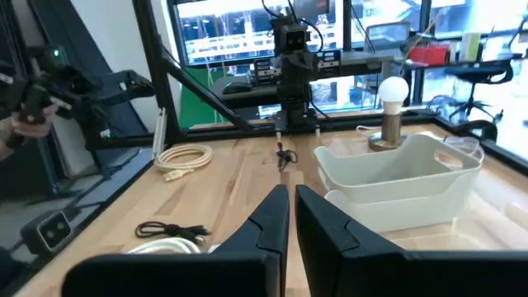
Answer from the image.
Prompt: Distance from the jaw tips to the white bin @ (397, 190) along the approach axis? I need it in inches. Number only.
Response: 7.5

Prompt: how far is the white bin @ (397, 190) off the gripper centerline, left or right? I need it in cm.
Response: right 14.4

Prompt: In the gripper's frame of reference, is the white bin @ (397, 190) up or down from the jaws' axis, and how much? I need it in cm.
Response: down 10.5

